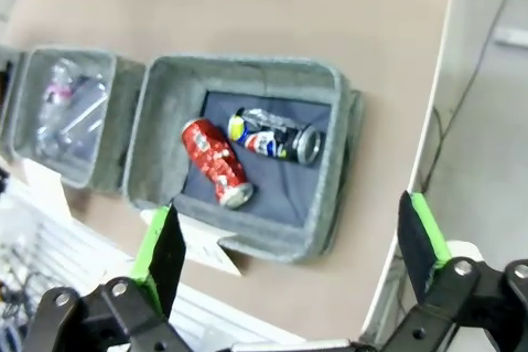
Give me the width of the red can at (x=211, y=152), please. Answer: I'd estimate 0.048 meters.
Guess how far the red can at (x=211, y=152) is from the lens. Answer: Maybe 0.538 meters.
